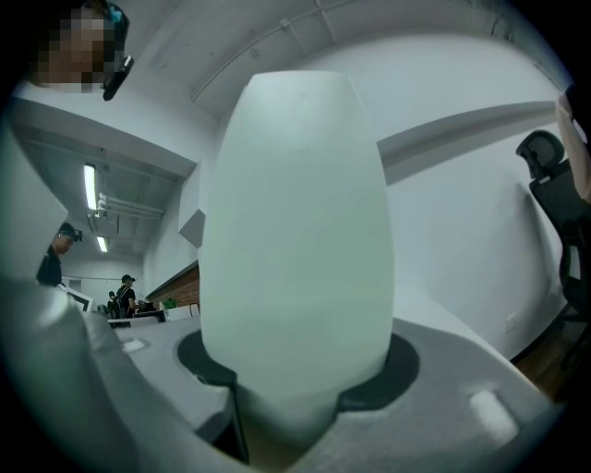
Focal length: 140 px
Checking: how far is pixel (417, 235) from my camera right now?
Approximately 21.4 in
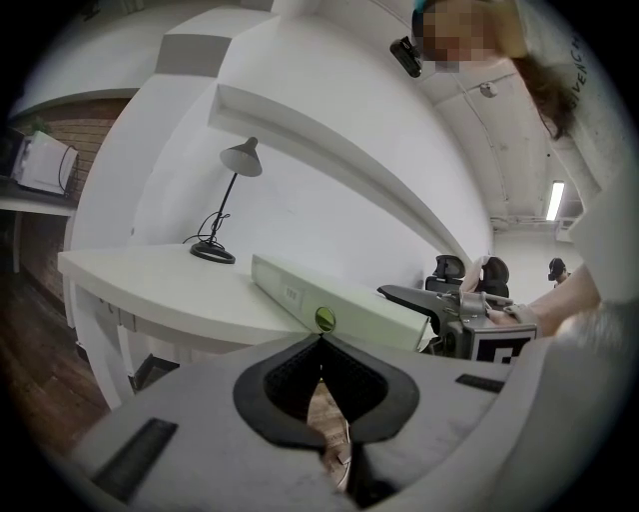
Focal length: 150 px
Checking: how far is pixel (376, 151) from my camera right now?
Approximately 30.4 in
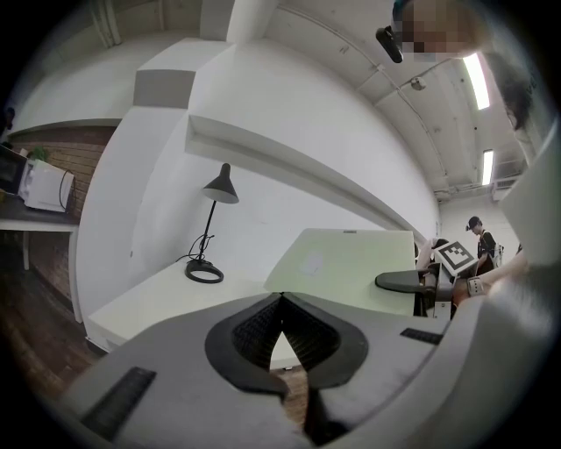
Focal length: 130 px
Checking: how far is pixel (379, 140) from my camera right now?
Approximately 47.4 in
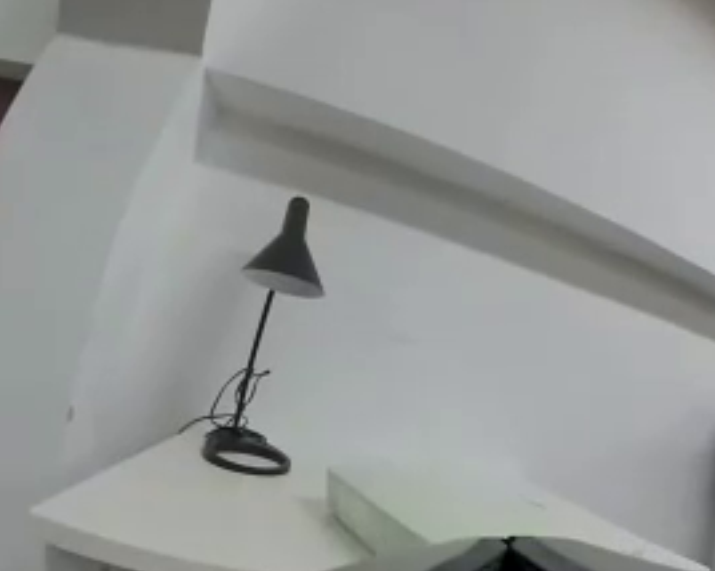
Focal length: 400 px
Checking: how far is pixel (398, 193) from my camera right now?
Approximately 42.0 in
